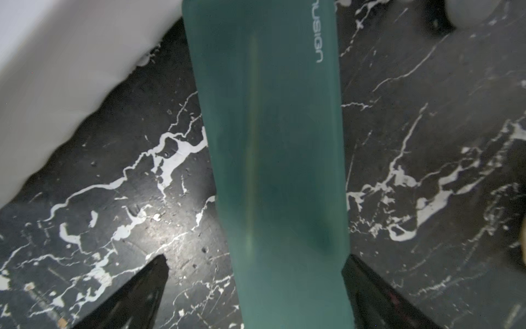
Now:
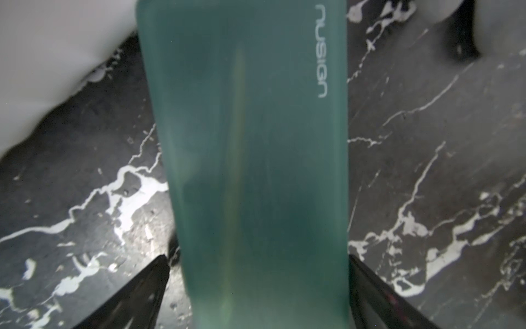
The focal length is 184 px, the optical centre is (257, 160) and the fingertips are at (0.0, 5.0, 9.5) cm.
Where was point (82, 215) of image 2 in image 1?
[133, 174]
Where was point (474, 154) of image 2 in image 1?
[454, 113]
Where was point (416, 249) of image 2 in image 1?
[407, 199]
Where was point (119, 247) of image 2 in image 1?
[162, 200]
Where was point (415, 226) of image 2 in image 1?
[405, 178]
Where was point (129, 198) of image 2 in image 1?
[169, 159]
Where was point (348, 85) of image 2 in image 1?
[341, 58]
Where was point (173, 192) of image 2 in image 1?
[210, 144]
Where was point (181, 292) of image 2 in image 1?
[211, 238]
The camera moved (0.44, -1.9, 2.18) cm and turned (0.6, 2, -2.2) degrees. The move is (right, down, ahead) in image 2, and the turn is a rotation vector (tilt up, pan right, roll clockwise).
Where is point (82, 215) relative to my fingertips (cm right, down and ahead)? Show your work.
Same point in image 1: (133, 174)
Lens distortion: small, but non-square pixels can throw off triangulation
Estimated depth ≈ 9.0 cm
Right of the camera ≈ -8.6 cm
Down from the camera ≈ 2.5 cm
Offset = (right, down, depth) − fingertips = (-8.6, 2.5, 9.0) − (0.0, 5.0, 9.5) = (-8.6, -2.5, -0.5) cm
Between the fingers? no
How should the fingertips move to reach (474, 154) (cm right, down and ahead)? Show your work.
Same point in image 1: (454, 113)
Lens distortion: small
With the camera's turn undone = (454, 113) rotated by (-0.6, -2, 2.2) degrees = (442, 124)
Shift in x = 442 − 474 = -32 px
Pixels from centre = 442 − 257 = 185 px
Depth = (focal length × move right − pixels from centre × move ahead) ÷ shift = (184 × 0.44 − 185 × 2.18) ÷ (-32) = (80.96 − 403.3) ÷ (-32) = -322.34 ÷ (-32) = 10.1 cm
Right of the camera = (x − centre x) × depth ÷ focal length = (474 − 257) × 10.1 ÷ 184 = 11.9 cm
Down from the camera = (y − centre y) × depth ÷ focal length = (154 − 160) × 10.1 ÷ 184 = -0.3 cm
Offset = (right, down, depth) − fingertips = (11.9, -0.3, 10.1) − (0.0, 5.0, 9.5) = (11.9, -5.3, 0.6) cm
Between the fingers? no
